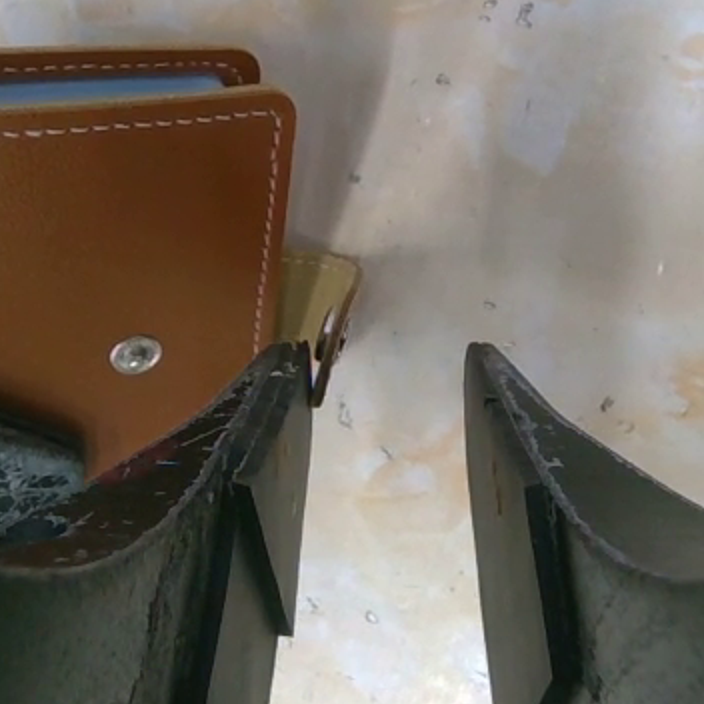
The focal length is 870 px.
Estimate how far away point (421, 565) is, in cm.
18.2
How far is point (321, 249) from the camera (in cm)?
17.6
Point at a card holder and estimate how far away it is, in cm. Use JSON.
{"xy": [25, 197], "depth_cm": 12.5}
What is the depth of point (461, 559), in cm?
17.8
